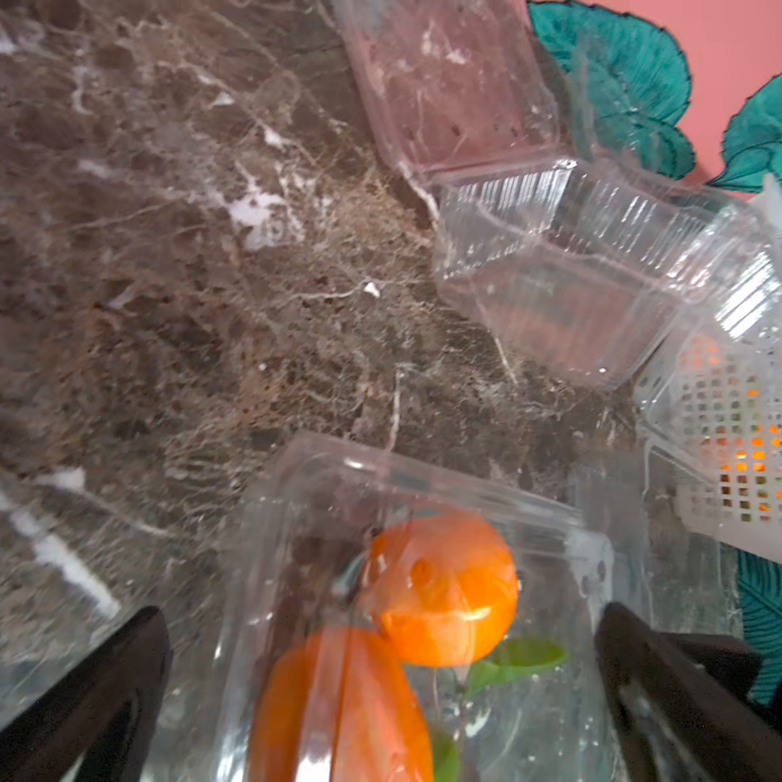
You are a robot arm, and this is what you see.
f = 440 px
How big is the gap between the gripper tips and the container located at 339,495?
9.8 cm
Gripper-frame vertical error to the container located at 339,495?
down: 4.1 cm
